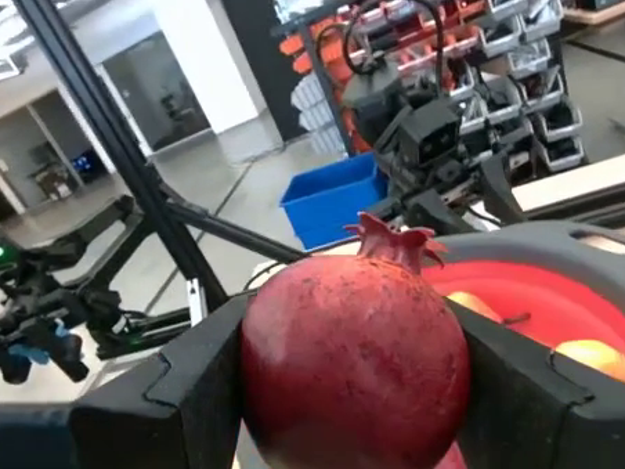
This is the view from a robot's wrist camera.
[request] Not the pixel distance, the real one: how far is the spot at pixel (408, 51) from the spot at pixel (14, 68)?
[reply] 5.01 meters
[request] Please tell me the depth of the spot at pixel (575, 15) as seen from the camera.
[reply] Looks like 1.81 meters.
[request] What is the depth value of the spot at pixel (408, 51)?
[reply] Approximately 2.03 meters.
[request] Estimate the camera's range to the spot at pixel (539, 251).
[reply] Roughly 0.25 meters from the viewpoint.
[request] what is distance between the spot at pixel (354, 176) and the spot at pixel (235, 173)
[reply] About 2.36 meters, straight-line.
